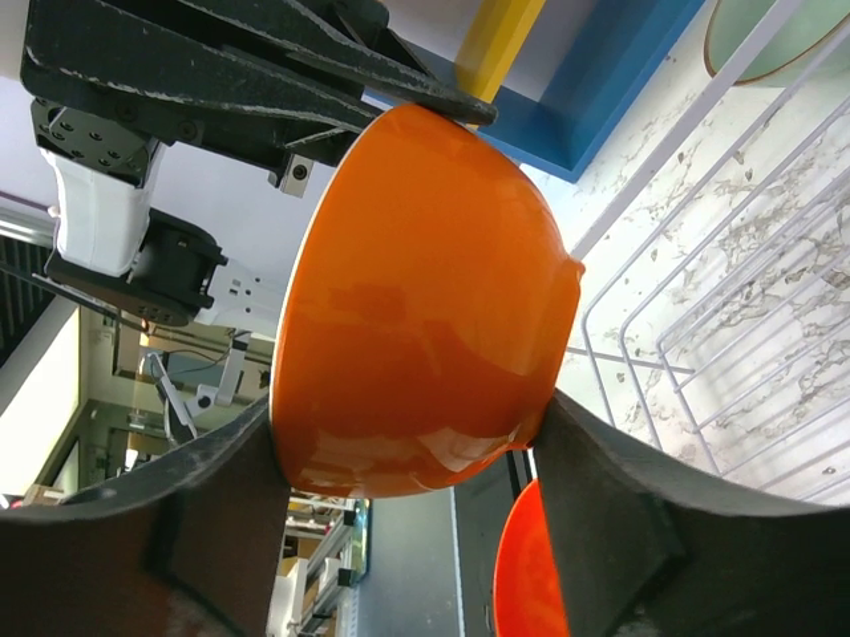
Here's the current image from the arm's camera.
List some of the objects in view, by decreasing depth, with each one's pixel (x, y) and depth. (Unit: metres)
- blue tray: [615, 53], 0.557 m
- light green bowl: [786, 55], 0.357 m
- white wire dish rack: [736, 357], 0.326 m

